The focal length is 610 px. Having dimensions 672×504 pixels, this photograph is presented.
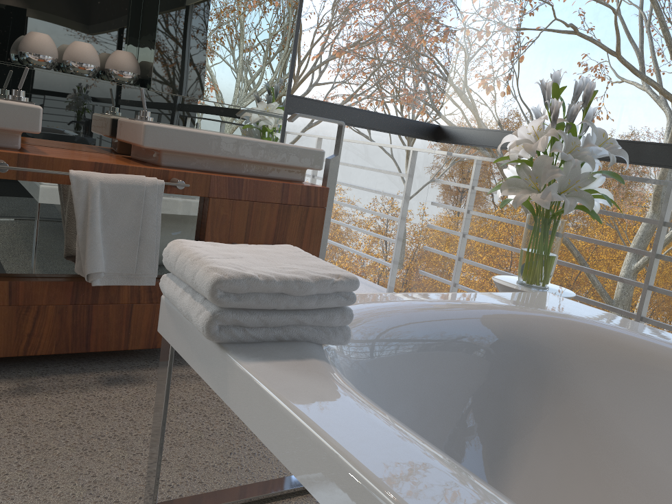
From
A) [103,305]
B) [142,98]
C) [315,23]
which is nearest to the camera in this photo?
[103,305]

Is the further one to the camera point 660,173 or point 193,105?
point 660,173

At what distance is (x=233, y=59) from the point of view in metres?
2.61

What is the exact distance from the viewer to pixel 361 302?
4.97 feet

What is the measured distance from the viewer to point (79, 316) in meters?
2.05

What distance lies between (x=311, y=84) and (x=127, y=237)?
23.6m

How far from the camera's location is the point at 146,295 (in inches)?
85.2

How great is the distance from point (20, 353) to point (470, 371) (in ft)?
4.67

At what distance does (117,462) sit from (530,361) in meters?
1.12

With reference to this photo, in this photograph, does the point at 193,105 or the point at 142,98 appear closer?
the point at 142,98

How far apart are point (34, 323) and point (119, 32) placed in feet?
4.22

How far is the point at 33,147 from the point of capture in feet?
7.03

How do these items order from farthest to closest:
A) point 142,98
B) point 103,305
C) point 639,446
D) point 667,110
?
point 667,110, point 142,98, point 103,305, point 639,446

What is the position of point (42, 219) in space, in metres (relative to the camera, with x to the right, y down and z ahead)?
(-0.95, -0.11, 1.97)

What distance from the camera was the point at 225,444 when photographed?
1.73 m

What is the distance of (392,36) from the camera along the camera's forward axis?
49.0ft

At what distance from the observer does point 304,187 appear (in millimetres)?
2419

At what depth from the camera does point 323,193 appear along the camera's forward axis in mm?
2474

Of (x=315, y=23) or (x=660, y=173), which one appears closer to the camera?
(x=315, y=23)

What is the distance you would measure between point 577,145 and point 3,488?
1923 millimetres

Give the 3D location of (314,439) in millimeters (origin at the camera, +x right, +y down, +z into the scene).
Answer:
(-29, 244, 797)

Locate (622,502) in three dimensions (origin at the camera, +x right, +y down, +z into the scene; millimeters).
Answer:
(692, 603, 1466)

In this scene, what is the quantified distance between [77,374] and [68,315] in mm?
200
